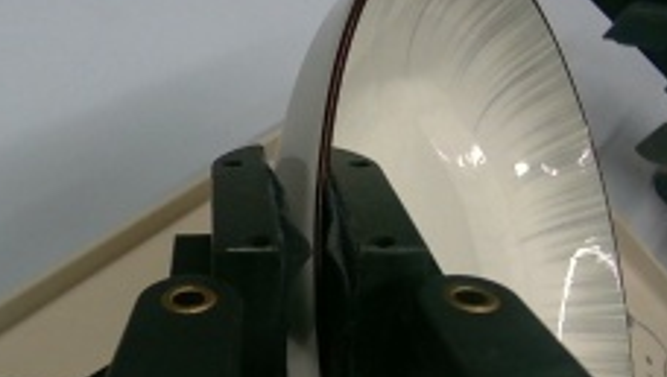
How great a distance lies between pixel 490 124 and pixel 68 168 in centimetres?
15.1

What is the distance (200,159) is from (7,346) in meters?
0.11

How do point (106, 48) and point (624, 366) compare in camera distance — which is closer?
point (624, 366)

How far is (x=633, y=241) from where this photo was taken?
39.1 centimetres

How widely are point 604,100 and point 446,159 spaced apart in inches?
12.79

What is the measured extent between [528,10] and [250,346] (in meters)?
0.15

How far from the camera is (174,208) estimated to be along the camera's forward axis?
0.781 ft

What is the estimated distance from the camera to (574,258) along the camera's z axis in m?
0.22

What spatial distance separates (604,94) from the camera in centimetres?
48.7

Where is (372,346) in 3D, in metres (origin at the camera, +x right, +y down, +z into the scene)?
(0.005, 0.021, 0.084)

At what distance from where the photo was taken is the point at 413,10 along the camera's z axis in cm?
17.0

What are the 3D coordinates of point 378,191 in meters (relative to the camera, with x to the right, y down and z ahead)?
(0.007, 0.001, 0.101)

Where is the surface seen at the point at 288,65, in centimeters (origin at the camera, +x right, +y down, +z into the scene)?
(-2.4, -6.2, 32.6)

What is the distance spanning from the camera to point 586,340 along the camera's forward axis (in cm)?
21.8

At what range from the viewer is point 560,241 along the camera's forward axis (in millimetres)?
221

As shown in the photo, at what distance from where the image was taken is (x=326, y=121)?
0.10 meters

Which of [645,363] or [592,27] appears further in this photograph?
[592,27]

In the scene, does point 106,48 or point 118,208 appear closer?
point 118,208

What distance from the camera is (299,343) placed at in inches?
3.56

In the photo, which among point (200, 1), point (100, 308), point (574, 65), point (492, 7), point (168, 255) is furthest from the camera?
point (574, 65)

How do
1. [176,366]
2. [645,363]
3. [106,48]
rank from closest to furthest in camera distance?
[176,366] → [106,48] → [645,363]

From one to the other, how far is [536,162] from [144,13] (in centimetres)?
18.5

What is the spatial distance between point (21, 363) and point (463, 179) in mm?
151
